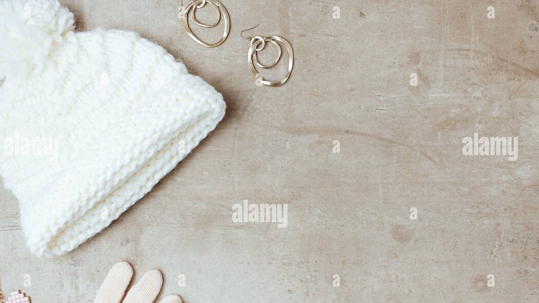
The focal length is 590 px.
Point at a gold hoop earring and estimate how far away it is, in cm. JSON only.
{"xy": [259, 47], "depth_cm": 60.3}
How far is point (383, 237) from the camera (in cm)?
59.7
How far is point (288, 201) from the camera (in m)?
0.60
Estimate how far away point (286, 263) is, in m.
0.59
